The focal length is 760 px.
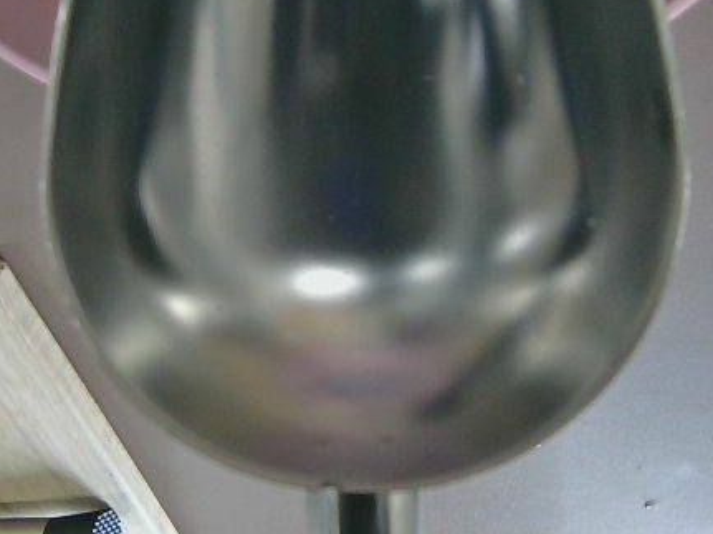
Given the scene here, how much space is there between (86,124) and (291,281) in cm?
3.7

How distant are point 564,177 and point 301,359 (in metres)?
0.043

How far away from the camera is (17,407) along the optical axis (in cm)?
37.0

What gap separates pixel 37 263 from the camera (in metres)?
0.327

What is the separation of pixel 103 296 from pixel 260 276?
2.6 centimetres

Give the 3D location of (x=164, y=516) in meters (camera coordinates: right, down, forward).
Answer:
(-0.115, 0.150, 0.451)

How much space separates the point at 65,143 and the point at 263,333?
4.0 cm

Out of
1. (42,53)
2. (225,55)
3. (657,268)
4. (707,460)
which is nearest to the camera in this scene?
(225,55)

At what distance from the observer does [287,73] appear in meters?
0.097

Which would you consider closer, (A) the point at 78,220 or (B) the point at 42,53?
(A) the point at 78,220

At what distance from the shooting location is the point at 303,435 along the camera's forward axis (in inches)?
4.35

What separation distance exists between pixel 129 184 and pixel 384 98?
0.122ft

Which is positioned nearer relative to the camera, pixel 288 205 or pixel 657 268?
pixel 288 205

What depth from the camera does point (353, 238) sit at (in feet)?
0.336

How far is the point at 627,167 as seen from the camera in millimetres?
109

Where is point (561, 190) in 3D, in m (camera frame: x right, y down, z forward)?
(0.027, -0.010, 0.104)

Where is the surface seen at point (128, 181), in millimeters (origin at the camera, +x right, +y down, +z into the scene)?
(-32, -12, 105)

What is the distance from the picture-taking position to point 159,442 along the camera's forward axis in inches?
16.03

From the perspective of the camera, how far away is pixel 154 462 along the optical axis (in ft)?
1.375

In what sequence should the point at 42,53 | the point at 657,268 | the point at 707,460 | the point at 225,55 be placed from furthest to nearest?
the point at 707,460, the point at 42,53, the point at 657,268, the point at 225,55

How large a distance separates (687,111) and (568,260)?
0.605 feet

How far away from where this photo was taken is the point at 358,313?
4.04 inches

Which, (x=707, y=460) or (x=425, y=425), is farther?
(x=707, y=460)
